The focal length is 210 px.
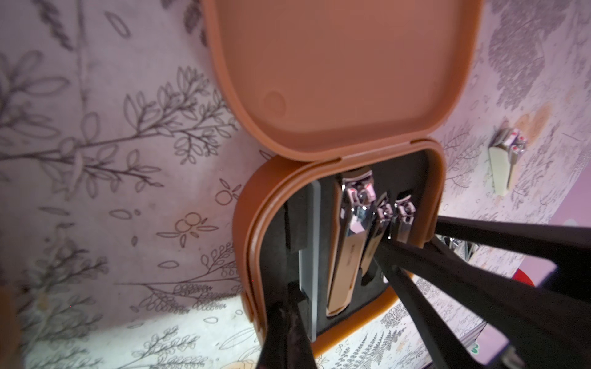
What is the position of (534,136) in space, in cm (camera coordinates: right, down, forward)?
(22.6, -4.7, 19.0)

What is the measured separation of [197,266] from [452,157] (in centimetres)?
16.1

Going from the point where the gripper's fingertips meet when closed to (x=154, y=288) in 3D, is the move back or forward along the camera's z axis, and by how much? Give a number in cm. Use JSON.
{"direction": "back", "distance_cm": 2.1}

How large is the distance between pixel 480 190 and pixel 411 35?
171 mm

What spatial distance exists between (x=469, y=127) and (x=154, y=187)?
176mm

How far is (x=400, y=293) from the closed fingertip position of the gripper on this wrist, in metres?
0.06

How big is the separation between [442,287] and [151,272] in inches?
4.28

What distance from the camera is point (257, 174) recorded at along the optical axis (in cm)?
7.1

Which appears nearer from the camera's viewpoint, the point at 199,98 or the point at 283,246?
the point at 199,98

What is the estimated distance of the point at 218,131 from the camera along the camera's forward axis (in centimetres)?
6.3

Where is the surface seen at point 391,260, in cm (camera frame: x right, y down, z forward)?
(5.2, 3.3, 10.4)

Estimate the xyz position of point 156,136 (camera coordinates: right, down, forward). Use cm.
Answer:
(-3.6, -1.4, 5.7)

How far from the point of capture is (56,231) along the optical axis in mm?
55

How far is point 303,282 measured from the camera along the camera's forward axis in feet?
0.31

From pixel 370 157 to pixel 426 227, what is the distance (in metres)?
0.07

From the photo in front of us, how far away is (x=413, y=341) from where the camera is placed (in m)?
0.27

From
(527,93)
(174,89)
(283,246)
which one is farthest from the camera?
(527,93)

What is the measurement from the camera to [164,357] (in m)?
0.09

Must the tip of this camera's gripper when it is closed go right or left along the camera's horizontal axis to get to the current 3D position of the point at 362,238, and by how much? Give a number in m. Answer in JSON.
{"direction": "right", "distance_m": 0.035}

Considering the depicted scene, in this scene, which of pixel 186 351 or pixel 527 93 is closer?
pixel 186 351

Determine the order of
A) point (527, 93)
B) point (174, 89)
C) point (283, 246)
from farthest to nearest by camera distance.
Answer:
point (527, 93), point (283, 246), point (174, 89)

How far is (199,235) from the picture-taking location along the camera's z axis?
7.3 cm

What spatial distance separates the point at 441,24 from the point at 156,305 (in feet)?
0.48

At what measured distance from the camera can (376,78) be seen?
2.90 inches

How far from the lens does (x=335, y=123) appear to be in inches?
2.82

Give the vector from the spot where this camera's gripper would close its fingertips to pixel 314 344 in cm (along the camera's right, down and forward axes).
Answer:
(1.5, 2.9, 2.0)

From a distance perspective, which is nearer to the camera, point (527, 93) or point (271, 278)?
point (271, 278)
